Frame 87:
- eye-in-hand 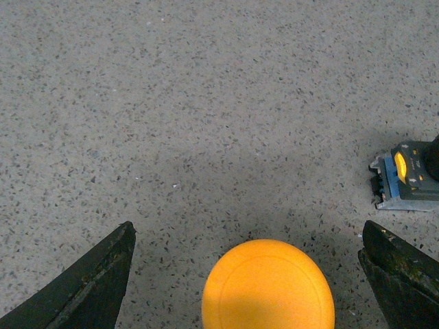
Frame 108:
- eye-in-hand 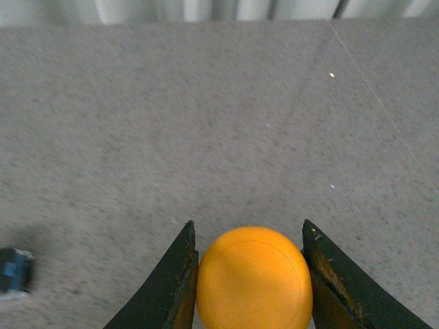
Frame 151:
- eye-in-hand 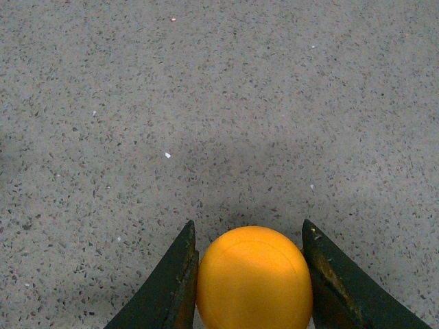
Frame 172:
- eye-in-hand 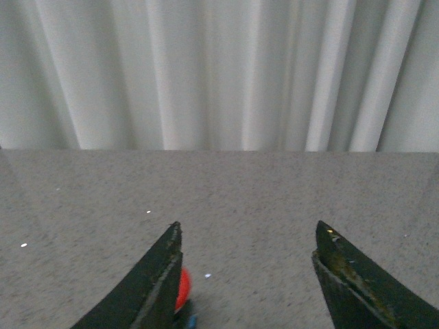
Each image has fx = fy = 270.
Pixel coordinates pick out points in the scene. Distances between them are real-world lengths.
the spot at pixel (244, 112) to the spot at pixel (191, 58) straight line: 0.12 m
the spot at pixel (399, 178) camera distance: 0.43 m
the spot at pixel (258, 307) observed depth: 0.25 m
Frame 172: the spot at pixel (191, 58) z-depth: 0.43 m
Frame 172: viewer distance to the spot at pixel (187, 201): 0.38 m
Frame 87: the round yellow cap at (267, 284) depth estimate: 0.08 m
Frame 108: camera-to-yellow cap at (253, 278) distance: 0.08 m
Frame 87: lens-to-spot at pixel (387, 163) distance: 0.16 m
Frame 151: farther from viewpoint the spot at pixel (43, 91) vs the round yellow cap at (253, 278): The spot at pixel (43, 91)
